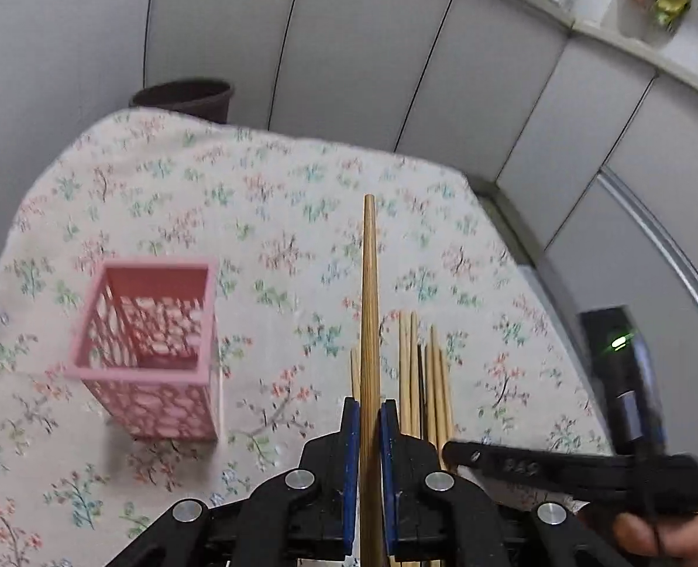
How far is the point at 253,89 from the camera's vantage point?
894mm

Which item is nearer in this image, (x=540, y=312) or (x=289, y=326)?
(x=289, y=326)

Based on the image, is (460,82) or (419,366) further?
(460,82)

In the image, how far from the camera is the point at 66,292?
26.0 cm

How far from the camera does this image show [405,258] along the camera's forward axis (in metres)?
0.393

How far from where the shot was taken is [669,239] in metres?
0.532

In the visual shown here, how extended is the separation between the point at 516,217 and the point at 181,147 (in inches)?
40.35

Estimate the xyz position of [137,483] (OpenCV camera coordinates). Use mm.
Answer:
(-143, 126, 182)

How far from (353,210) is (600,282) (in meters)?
0.684

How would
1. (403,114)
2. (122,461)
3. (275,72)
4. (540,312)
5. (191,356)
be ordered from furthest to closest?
1. (403,114)
2. (275,72)
3. (540,312)
4. (191,356)
5. (122,461)

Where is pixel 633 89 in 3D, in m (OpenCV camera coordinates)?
(0.684, -0.516, 0.589)

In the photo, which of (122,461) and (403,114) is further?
(403,114)

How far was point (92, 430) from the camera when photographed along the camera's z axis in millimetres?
195

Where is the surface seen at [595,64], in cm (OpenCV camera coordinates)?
(66.8, -64.9, 69.6)

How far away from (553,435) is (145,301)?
34.8 centimetres

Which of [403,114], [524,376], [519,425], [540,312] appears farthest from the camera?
[403,114]

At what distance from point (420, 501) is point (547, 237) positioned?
105.5 centimetres

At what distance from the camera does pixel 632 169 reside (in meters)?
0.628

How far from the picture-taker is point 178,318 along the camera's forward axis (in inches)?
8.56

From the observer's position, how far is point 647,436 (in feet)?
0.393

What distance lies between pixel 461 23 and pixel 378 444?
1.084 m

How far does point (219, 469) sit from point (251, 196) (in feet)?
0.988

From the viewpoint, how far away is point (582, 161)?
2.602 ft
